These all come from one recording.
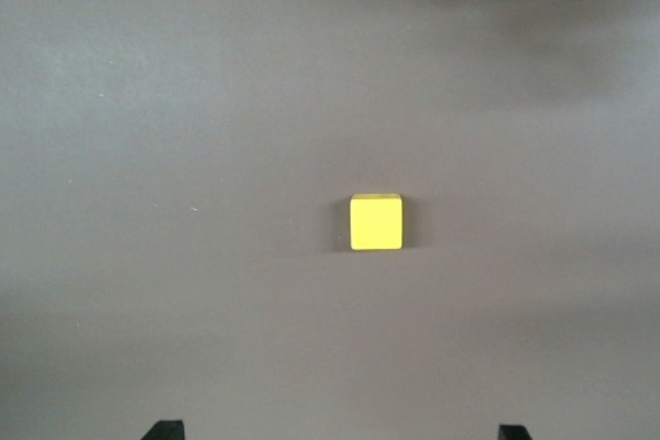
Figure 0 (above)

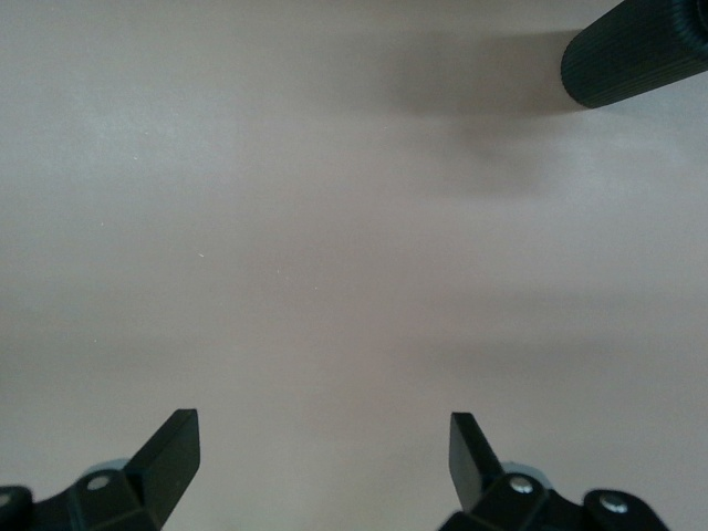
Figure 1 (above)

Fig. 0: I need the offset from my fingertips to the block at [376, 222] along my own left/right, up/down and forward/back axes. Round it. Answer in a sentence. That's 1 centimetre to the right, 4 centimetres up and 36 centimetres forward.
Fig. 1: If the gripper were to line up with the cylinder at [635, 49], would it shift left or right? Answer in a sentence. It's right for the cylinder at [635, 49].
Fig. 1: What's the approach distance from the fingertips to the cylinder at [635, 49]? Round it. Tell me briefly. Roughly 25 centimetres.
